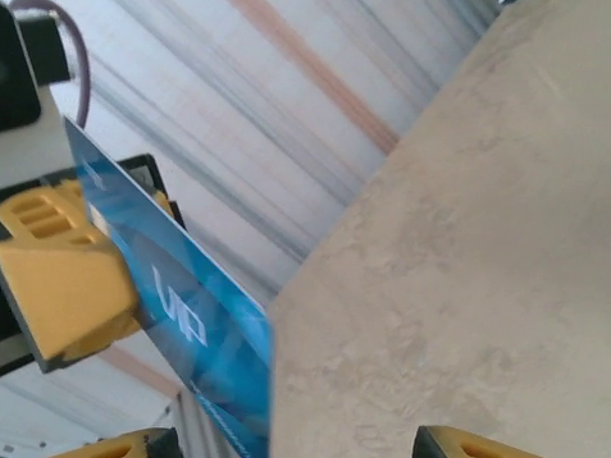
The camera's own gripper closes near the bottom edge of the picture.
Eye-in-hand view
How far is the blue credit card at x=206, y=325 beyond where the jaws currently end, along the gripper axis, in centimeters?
1.3
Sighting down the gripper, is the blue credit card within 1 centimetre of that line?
No.
